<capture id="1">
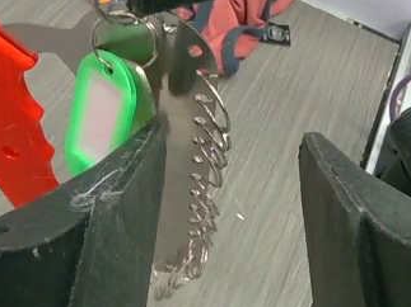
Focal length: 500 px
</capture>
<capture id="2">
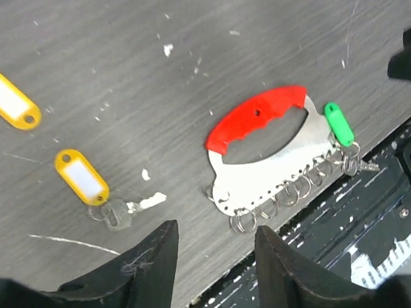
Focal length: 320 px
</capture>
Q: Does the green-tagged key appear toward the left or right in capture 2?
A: Right.
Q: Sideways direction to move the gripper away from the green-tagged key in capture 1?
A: Right.
